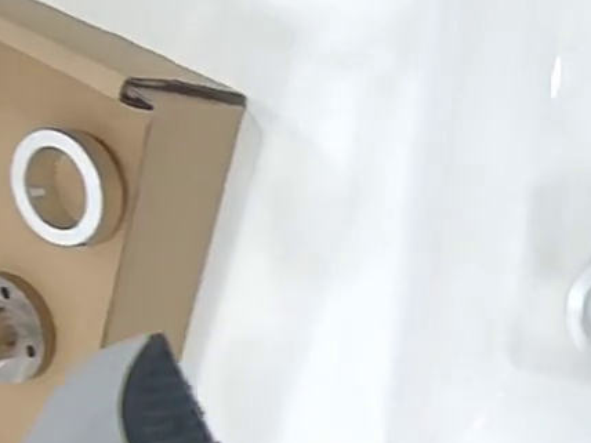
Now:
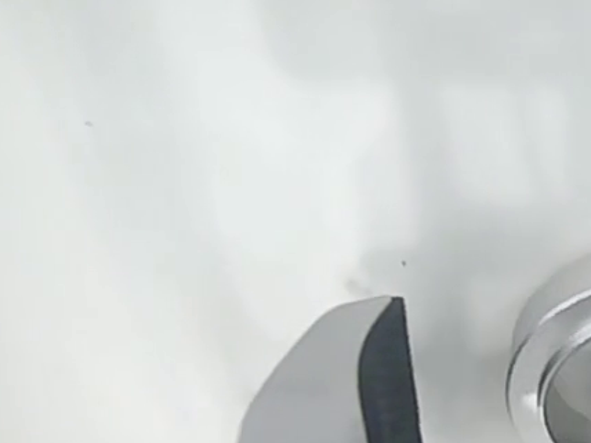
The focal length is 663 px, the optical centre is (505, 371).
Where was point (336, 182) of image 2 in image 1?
out of view
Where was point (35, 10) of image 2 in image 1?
[532, 100]
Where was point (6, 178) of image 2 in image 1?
[475, 166]
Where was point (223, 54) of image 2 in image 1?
out of view
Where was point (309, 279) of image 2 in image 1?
out of view
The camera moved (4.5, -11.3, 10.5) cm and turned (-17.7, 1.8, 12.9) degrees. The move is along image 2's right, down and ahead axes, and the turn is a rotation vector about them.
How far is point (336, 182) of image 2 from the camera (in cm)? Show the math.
Same point in image 1: out of view, so can't triangulate
Depth by eye ≈ 11.0 cm
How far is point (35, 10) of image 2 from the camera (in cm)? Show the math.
Same point in image 1: (532, 100)
Lens distortion: too large to triangulate
Depth by eye ≈ 9.8 cm
